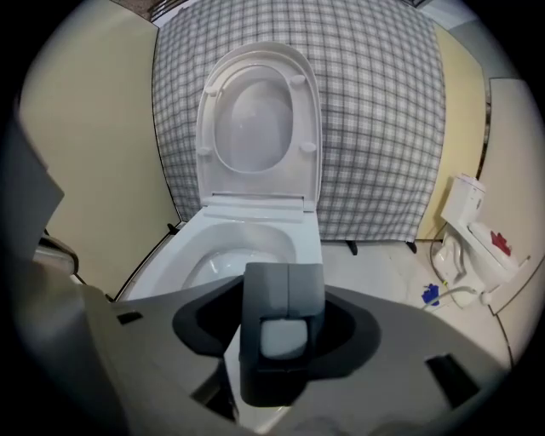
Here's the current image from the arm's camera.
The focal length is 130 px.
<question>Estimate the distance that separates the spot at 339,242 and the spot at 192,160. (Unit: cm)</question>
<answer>~111.9 cm</answer>
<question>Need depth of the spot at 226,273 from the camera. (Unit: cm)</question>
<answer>~38.3 cm</answer>
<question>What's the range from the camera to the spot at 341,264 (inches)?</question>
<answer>~27.5 in</answer>
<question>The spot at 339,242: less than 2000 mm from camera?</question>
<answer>Yes</answer>
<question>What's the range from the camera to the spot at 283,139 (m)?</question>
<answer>~0.353 m</answer>
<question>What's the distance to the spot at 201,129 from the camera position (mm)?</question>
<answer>~321 mm</answer>
